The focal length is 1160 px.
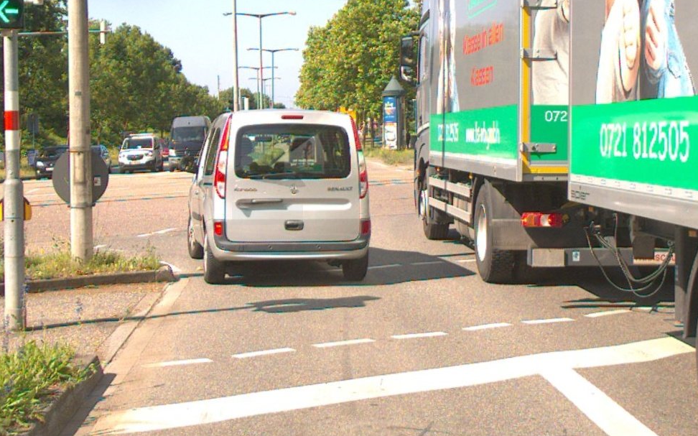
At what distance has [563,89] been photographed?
33.0 feet

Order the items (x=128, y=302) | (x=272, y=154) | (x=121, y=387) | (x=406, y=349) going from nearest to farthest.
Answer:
(x=121, y=387) < (x=406, y=349) < (x=128, y=302) < (x=272, y=154)

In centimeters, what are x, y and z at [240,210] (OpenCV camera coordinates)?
(-108, -7, 1156)

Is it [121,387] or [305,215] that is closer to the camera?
[121,387]

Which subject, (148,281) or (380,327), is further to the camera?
(148,281)

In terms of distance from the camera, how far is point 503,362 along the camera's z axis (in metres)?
8.04

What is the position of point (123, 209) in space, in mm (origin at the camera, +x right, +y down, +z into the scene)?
(-4888, -171, 25093)

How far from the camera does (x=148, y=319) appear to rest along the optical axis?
10.0 m

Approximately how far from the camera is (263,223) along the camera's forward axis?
11.6 meters

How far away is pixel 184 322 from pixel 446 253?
6295 mm

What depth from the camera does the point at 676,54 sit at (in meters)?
6.47

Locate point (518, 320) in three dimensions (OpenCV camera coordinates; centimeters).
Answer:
(141, 81, 979)

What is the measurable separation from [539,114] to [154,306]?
386 centimetres

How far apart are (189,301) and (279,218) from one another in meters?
1.32

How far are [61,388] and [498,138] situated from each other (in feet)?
15.9

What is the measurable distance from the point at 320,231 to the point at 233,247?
911 mm

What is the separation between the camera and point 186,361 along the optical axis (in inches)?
315

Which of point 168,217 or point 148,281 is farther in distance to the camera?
point 168,217

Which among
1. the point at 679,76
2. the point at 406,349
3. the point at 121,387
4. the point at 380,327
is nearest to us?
the point at 679,76

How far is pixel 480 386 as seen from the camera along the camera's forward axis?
7.36 meters

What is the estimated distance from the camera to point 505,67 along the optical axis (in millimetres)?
10240

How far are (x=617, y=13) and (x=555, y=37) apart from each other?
251 centimetres

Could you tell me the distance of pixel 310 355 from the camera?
8.28 meters
